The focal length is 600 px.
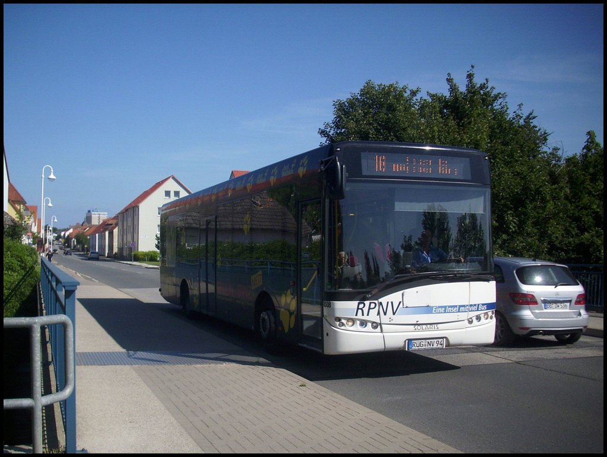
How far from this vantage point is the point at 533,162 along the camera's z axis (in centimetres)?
1823

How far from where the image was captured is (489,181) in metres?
8.75

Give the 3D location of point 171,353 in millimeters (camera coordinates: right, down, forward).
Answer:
(-2217, 2093, 10055)

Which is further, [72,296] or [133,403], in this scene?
[133,403]

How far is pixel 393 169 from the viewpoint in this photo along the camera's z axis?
8.20m

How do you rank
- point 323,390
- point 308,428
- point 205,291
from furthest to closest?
point 205,291
point 323,390
point 308,428

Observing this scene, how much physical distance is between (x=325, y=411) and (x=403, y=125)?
18.7m

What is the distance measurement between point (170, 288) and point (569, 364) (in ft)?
36.0

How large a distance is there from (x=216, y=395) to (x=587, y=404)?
432 centimetres

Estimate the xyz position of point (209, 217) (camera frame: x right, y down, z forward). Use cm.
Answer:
(-210, -25, 1341)

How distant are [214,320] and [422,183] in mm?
8830

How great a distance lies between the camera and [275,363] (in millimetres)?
9594

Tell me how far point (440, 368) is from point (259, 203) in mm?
4148

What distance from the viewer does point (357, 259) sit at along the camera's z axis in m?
7.86

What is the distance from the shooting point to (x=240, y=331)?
13.5m

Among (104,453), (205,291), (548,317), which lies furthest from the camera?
(205,291)

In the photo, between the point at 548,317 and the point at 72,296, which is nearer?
the point at 72,296

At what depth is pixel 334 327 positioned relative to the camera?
7805mm

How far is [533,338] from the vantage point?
12359 millimetres

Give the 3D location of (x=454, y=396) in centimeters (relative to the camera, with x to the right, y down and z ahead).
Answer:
(183, 204, 727)

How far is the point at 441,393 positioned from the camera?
7.47 meters

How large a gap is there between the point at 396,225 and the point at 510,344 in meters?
4.64

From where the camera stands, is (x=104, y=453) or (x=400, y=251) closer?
(x=104, y=453)
